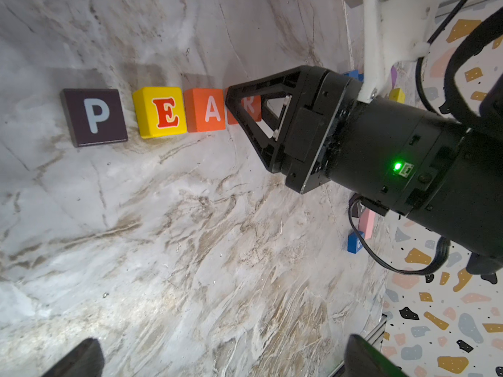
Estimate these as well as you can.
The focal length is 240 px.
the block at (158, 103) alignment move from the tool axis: left 4.3 cm; up 7.4 cm
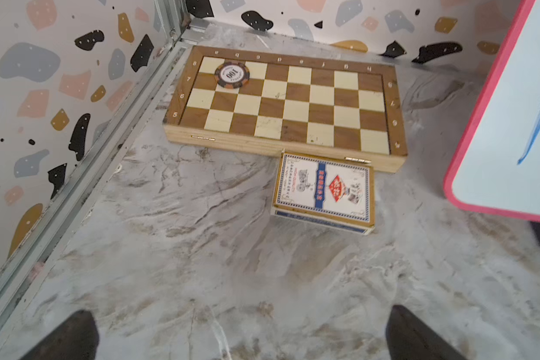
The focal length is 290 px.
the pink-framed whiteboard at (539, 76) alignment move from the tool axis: right 20.2 cm; up 4.5 cm
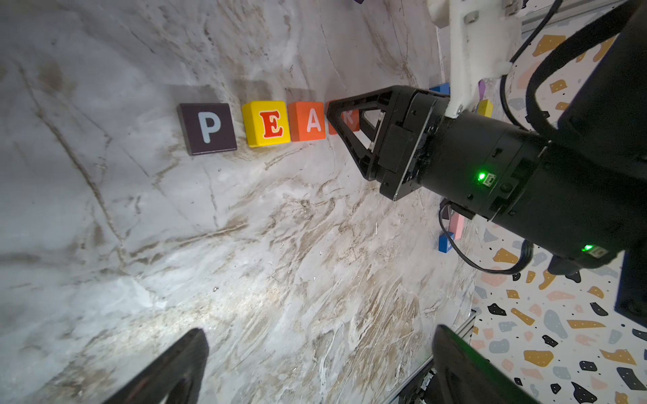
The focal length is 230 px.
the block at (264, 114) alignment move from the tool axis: left 4.1 cm; up 7.2 cm
